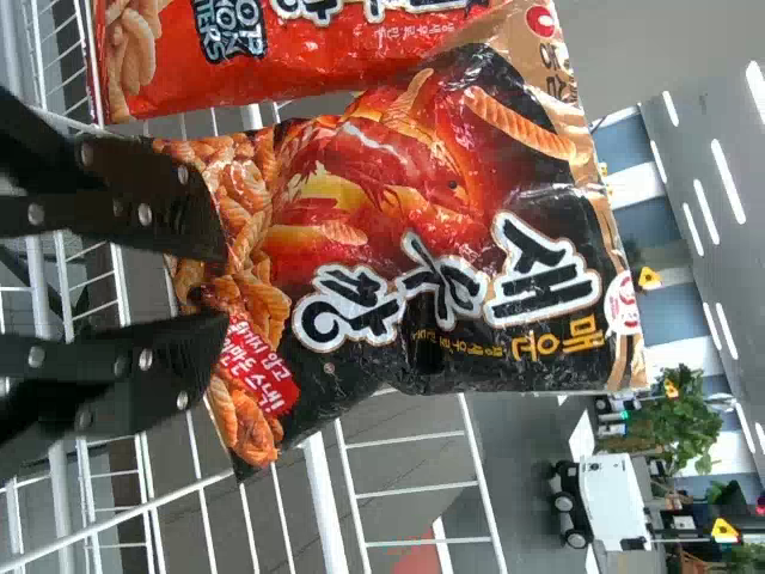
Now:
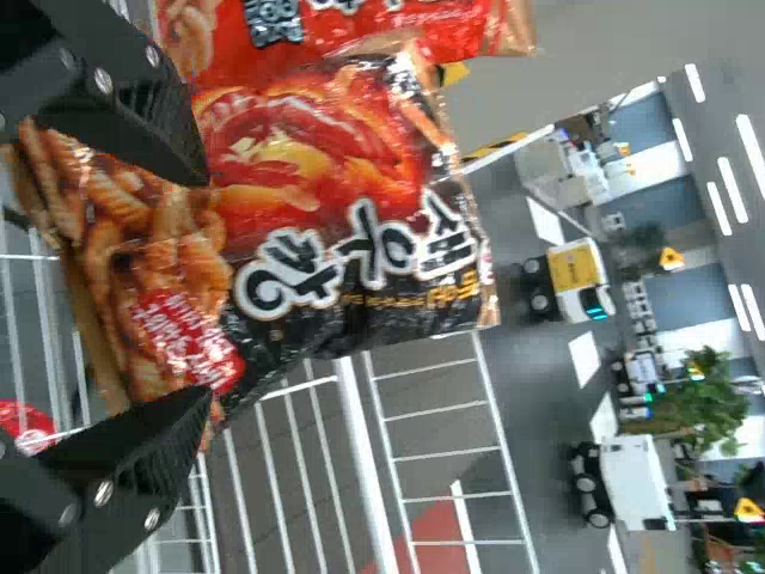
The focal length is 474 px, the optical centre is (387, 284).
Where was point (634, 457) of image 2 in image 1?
[612, 476]
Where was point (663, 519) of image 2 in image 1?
[642, 539]
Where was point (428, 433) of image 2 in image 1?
[403, 471]
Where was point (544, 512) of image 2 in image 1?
[522, 533]
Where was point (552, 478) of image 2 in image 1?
[531, 498]
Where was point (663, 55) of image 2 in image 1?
[643, 80]
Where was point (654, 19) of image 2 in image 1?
[635, 45]
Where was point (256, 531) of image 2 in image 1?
out of view
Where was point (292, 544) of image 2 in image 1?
out of view
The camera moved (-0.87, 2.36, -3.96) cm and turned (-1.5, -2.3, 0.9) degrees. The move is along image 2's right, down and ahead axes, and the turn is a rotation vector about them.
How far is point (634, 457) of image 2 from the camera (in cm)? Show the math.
In image 1: (612, 476)
Lens distortion: small
Corrected for the turn = (612, 476) rotated by (1.5, 2.3, -0.9) degrees = (636, 462)
Parallax in y = 462 - 457 = 5 px, too small to triangulate
Estimated depth ≈ 377.3 cm
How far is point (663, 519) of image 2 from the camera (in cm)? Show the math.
In image 1: (642, 539)
Lens distortion: small
Corrected for the turn = (642, 539) rotated by (1.5, 2.3, -0.9) degrees = (667, 525)
Parallax in y = 525 - 519 = 6 px, too small to triangulate
Estimated depth ≈ 364.1 cm
